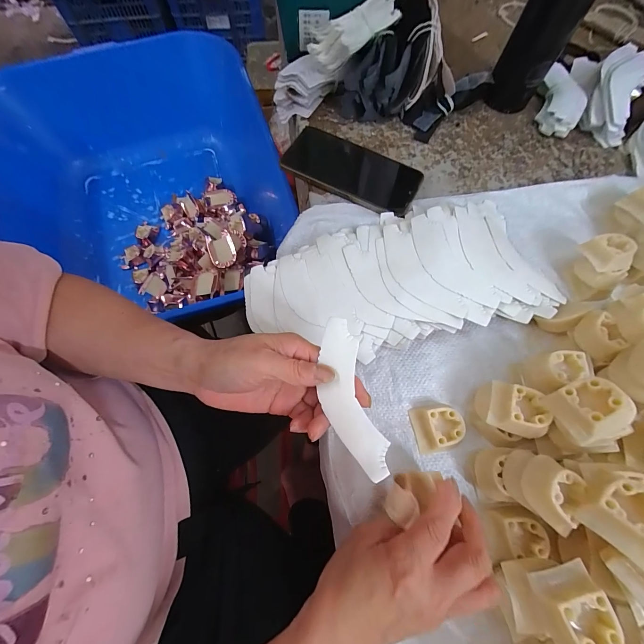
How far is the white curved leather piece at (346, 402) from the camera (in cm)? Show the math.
Opposite edges: (328, 320), (378, 483)
Physical size: about 12.8 cm
Size in pixels = sqrt((378 - 328)^2 + (483 - 320)^2) = 170 px
Focal length: about 300 px
Depth = focal length * physical size / size in pixels = 300 * 12.8 / 170 = 22.6 cm
